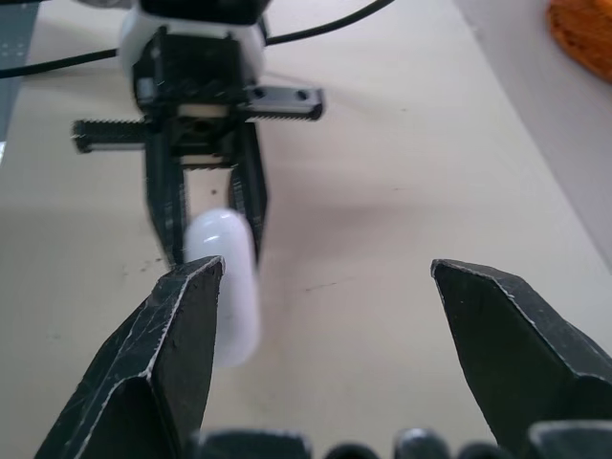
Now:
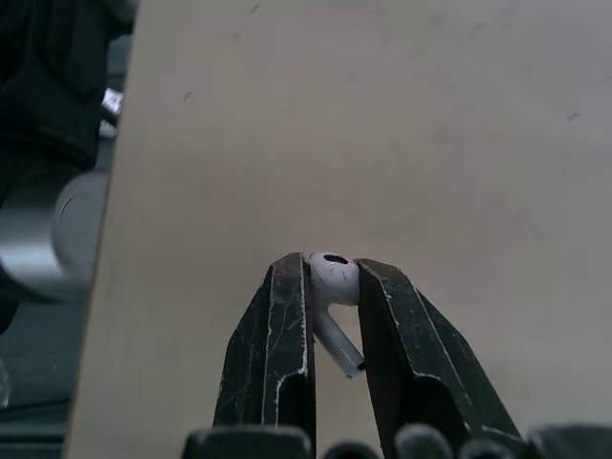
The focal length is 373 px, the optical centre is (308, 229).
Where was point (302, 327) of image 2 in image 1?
on the gripper
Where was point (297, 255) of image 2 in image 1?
on the gripper
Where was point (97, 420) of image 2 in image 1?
out of view
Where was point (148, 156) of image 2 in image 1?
out of view
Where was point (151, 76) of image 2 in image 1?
out of view
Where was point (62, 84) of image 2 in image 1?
out of view
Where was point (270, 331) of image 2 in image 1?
on the gripper
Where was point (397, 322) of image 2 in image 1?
on the gripper
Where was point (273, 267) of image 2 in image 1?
on the gripper
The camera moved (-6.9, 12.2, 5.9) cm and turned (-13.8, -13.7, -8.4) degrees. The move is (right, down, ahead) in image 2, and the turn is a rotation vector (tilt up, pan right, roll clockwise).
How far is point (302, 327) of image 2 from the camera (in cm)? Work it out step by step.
Match in image 1: it moves with the camera, so can't triangulate
Depth by eye ≈ 6.5 cm
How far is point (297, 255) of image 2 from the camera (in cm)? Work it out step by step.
Match in image 1: it moves with the camera, so can't triangulate
Depth by eye ≈ 10.0 cm
